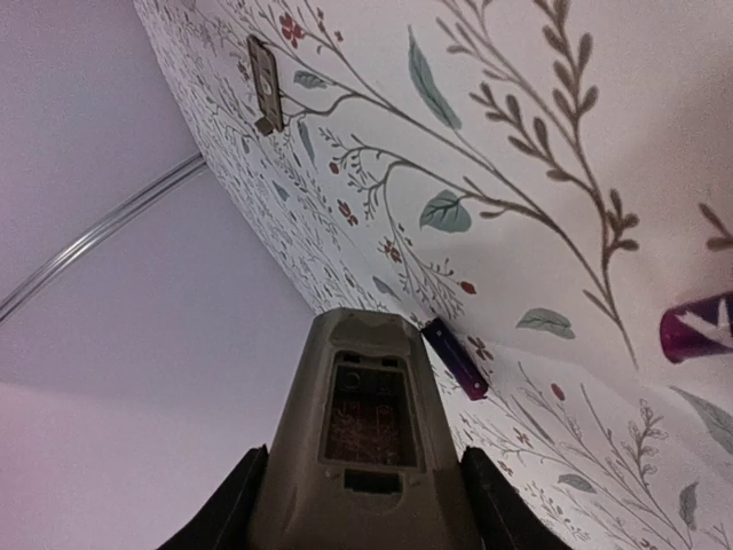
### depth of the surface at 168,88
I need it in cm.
62.5 cm.

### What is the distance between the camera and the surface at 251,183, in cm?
41.0 cm.

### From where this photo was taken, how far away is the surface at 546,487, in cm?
The depth is 18.3 cm.

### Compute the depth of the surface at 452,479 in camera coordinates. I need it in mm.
The camera is 80 mm from the surface at 452,479.

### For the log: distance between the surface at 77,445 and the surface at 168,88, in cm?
About 68.8 cm.

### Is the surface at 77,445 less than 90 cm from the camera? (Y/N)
Y

